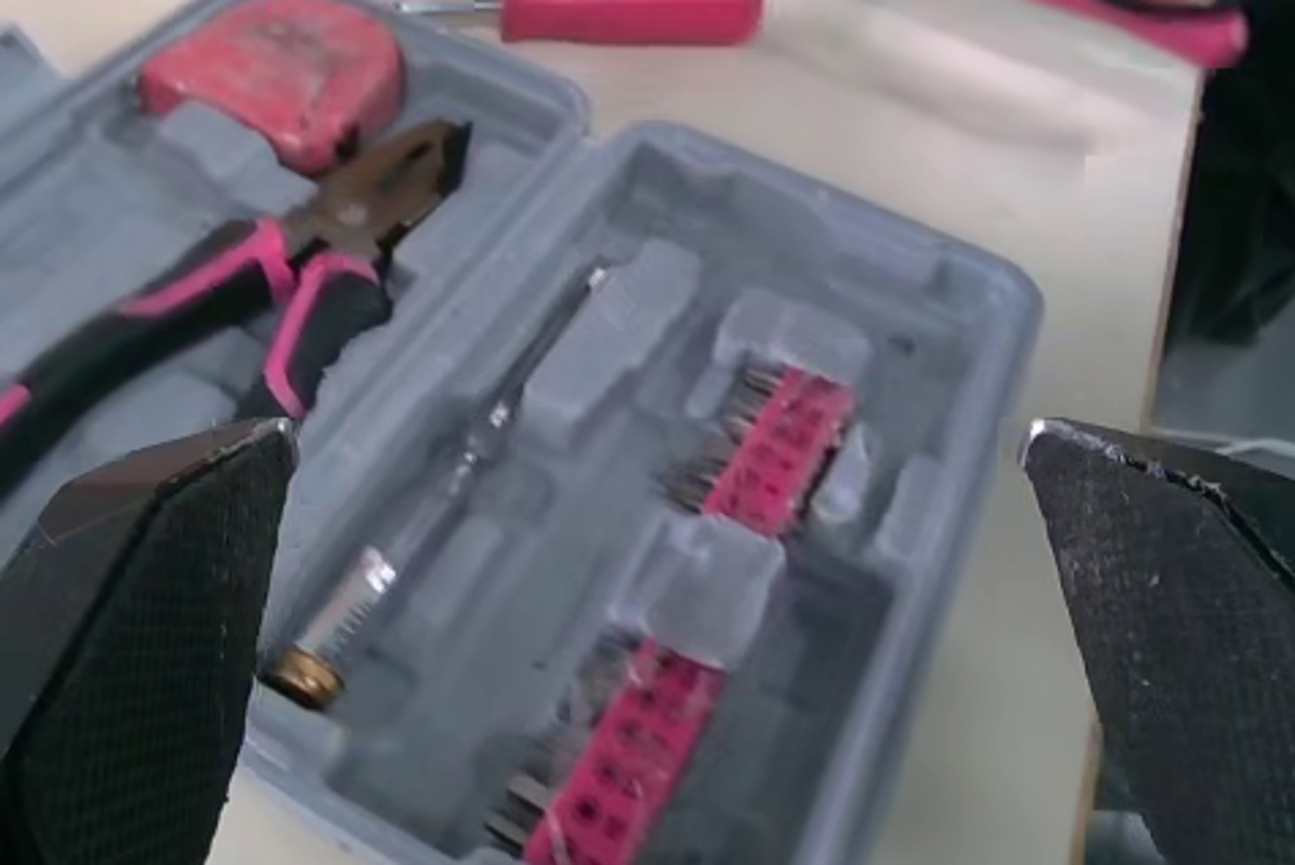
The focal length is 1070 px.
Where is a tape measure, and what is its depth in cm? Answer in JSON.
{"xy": [273, 69], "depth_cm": 28.4}
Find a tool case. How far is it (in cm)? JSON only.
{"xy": [974, 306], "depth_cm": 27.5}
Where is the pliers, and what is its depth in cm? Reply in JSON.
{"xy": [235, 306], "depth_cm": 24.3}
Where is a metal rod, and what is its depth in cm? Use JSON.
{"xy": [467, 473], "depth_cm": 22.5}
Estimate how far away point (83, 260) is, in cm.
24.6
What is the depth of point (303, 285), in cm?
23.9
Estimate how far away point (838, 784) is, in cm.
19.0
